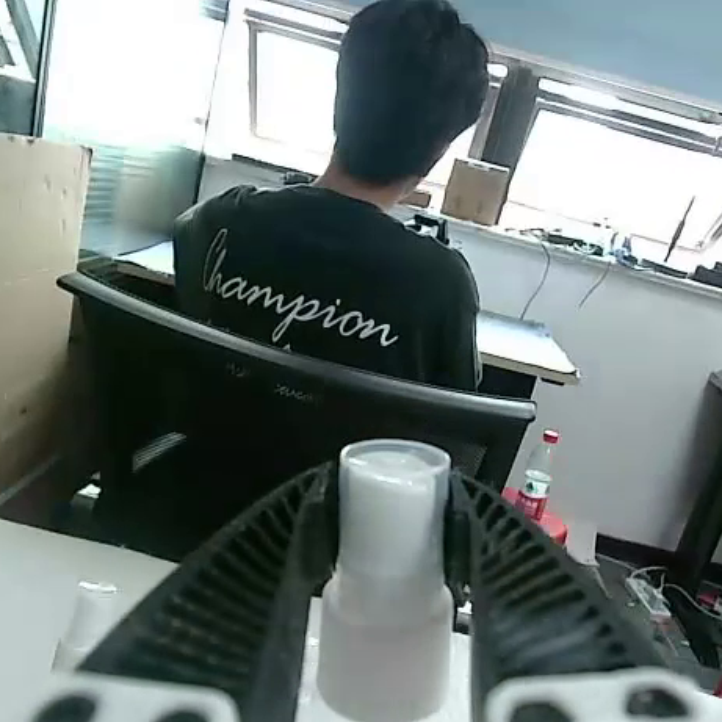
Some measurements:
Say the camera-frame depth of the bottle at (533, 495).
134.3 centimetres
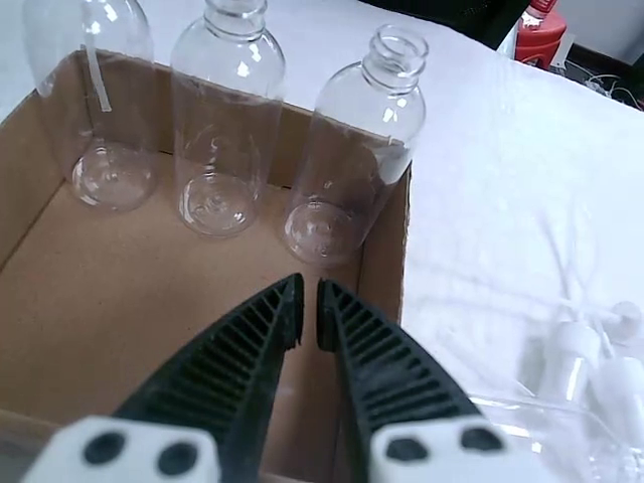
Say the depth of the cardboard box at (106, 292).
20.0 centimetres
